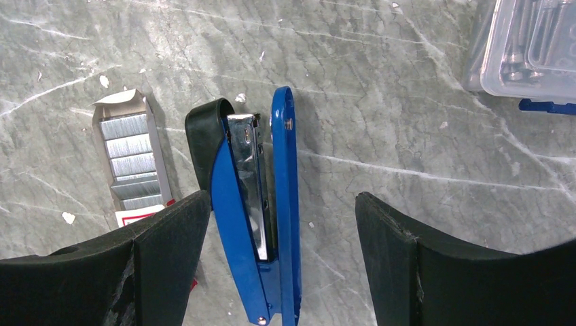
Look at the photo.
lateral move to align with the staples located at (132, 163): 10.3 centimeters left
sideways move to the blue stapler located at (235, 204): 2.9 centimeters left
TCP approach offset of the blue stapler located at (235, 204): 1.3 centimeters
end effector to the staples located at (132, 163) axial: 4.4 centimeters
